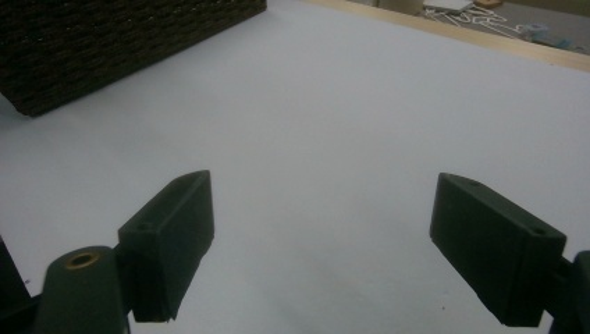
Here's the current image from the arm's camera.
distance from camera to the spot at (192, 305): 0.183 m
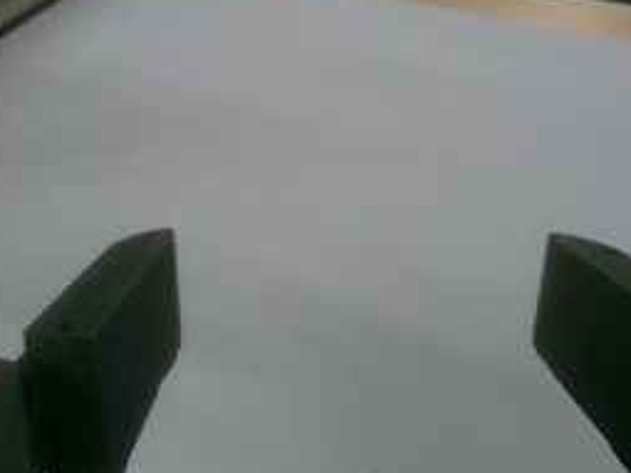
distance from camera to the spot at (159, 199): 0.295 m
